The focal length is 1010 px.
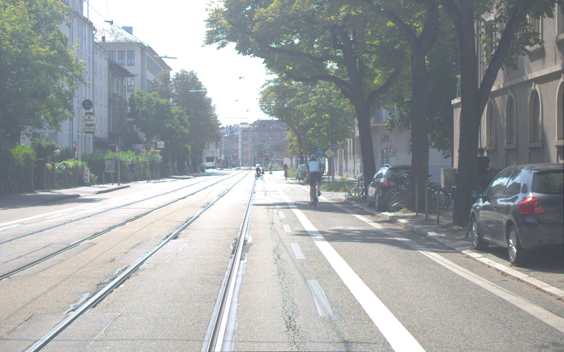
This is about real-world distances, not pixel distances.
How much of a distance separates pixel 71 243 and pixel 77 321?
994cm

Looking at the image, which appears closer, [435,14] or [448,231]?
[448,231]

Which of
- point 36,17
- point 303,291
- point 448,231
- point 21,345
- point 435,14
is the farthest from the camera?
point 36,17

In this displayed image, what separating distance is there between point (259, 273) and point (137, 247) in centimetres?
458

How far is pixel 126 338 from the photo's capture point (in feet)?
28.6

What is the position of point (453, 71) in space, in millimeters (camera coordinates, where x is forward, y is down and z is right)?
(52183, -5206, 9010)

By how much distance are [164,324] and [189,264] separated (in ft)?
18.7

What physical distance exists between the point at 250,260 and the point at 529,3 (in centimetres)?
925

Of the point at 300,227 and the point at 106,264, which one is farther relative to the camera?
the point at 300,227

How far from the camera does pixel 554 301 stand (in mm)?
11664

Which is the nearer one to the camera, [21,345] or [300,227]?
[21,345]

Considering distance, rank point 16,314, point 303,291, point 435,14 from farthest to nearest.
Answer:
point 435,14, point 303,291, point 16,314

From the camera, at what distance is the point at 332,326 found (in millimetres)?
9405

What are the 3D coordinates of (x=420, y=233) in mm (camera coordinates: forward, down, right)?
(22392, 1360, 3116)

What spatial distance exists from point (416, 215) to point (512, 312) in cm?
1683

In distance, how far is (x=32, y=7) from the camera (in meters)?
43.4

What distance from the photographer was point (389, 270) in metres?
14.6

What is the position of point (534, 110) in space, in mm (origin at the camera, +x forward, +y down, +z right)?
(32652, -1995, 8259)

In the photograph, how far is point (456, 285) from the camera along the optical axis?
42.8 ft

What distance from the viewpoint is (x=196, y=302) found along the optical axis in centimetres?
1096

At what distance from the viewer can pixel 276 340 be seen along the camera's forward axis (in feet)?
28.3

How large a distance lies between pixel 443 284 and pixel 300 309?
3113mm

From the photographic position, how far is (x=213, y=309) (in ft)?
33.9
